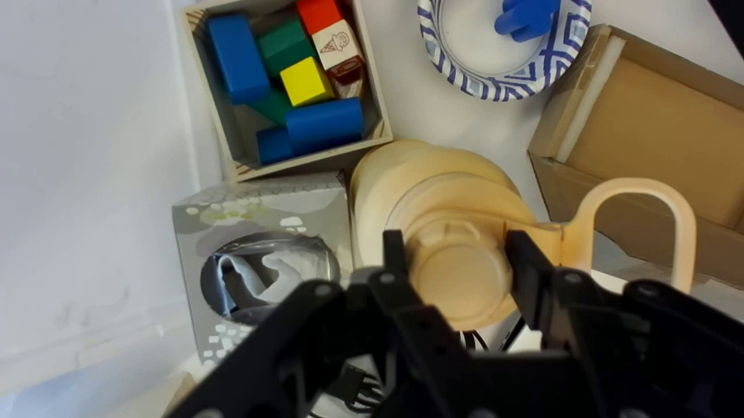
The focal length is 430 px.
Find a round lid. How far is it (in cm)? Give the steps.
Pixel: (461, 270)
Endpoints: (434, 222), (485, 324)
Apparent size = sqrt((485 - 434)^2 + (324 - 222)^2) = 114 px
True size: about 4.4 cm
Distance = focal length * true size / apparent size = 430 * 4.4 / 114 = 16.6 cm
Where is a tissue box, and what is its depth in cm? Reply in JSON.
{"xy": [288, 206], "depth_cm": 28.1}
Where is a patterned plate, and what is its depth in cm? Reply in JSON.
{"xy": [520, 83], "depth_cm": 38.4}
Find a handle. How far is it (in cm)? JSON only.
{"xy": [577, 245], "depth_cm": 18.4}
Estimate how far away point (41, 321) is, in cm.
31.6
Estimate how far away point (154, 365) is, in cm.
44.1
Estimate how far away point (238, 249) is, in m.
0.278
